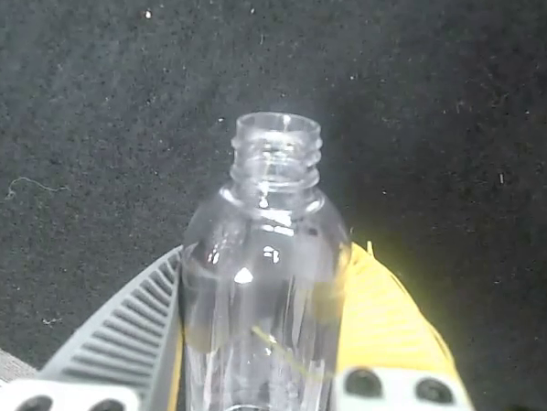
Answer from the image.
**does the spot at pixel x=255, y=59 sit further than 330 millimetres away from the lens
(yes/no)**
No.

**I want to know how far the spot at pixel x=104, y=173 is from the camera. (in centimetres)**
That's 18 centimetres.

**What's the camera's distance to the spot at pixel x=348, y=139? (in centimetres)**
Roughly 16 centimetres.

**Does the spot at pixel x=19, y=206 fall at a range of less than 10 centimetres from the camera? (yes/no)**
No.

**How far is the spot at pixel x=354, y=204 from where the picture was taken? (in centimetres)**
Looks like 17 centimetres.

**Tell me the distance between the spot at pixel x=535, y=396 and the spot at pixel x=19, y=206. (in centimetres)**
That's roughly 25 centimetres.

